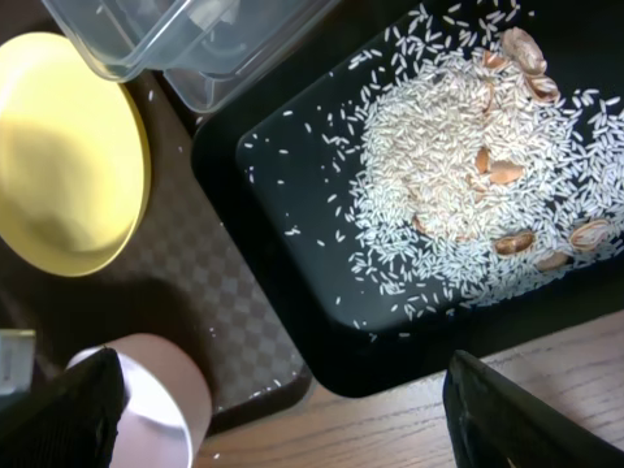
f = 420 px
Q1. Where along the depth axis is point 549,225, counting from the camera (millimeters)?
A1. It's 234 millimeters away.

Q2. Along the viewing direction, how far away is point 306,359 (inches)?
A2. Roughly 10.0 inches.

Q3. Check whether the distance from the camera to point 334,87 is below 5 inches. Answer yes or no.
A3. No

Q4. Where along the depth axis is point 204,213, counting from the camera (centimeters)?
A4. It's roughly 29.8 centimeters from the lens.

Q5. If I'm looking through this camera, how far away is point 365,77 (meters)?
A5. 0.245 meters or so.

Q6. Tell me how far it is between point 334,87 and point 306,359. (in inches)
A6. roughly 6.4 inches

